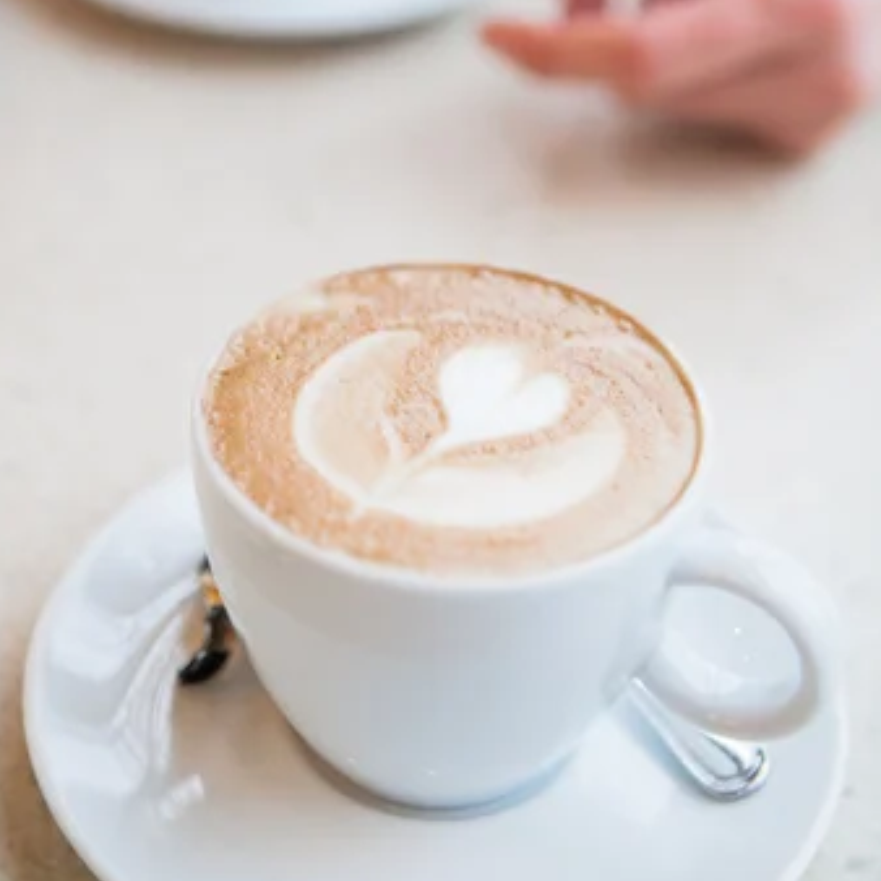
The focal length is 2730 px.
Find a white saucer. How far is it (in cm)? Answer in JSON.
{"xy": [371, 866], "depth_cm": 49.7}
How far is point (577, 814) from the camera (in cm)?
50.8
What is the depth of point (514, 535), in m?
0.482
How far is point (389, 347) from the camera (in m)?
0.531
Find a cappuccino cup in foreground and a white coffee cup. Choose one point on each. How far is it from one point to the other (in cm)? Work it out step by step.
Cappuccino cup in foreground: at (475, 527), depth ≈ 48.3 cm
White coffee cup: at (496, 645), depth ≈ 47.6 cm
Gap across the image ≈ 2.0 cm
Depth gap = 48.3 − 47.6 = 0.7 cm
Straight-line distance = √(gap across the image² + depth gap²) = √(2.0² + 0.7²) = 2.1 cm
